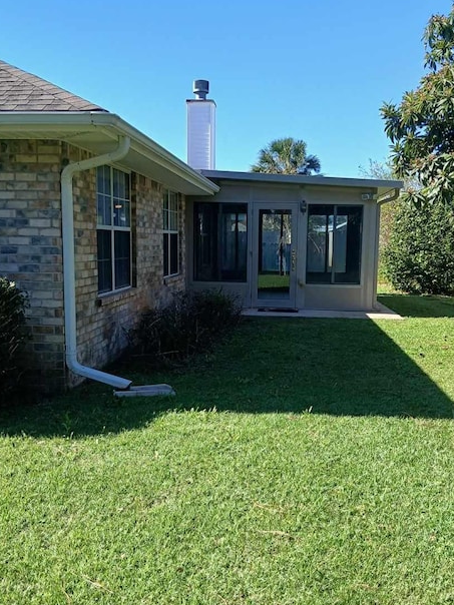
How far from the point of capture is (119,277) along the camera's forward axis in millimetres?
7901

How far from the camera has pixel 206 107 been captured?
44.3 feet

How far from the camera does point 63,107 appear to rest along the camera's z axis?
16.5 ft

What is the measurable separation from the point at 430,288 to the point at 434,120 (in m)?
10.8

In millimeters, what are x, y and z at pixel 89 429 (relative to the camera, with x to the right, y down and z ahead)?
(-1220, 1132, 4709)

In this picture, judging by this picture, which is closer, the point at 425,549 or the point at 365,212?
the point at 425,549

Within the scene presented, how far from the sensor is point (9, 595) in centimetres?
252

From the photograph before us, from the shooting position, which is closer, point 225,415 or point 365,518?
point 365,518

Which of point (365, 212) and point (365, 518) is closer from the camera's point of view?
point (365, 518)

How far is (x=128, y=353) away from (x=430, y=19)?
21.1ft

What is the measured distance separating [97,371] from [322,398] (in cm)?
258

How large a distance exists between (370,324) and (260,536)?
26.7 feet

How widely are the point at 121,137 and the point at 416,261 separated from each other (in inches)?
516

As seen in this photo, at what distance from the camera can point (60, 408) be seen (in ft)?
17.5

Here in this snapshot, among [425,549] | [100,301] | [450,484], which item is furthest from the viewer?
[100,301]

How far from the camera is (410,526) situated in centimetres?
313

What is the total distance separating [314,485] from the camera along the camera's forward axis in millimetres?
3632

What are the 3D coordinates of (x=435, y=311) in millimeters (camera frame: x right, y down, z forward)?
(5075, 212, 12579)

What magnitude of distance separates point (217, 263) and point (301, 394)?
24.1ft

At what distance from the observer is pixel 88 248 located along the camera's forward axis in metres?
6.35

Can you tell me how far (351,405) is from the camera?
5.46 metres

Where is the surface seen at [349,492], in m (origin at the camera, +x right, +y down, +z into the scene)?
(0.84, 1.31, 3.55)

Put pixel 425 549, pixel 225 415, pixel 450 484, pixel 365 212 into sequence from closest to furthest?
1. pixel 425 549
2. pixel 450 484
3. pixel 225 415
4. pixel 365 212
